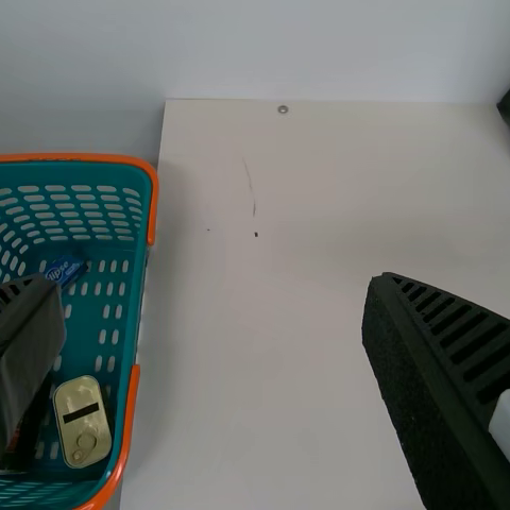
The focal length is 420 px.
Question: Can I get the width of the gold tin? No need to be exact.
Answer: around 6 cm

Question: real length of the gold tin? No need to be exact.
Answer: around 10 cm

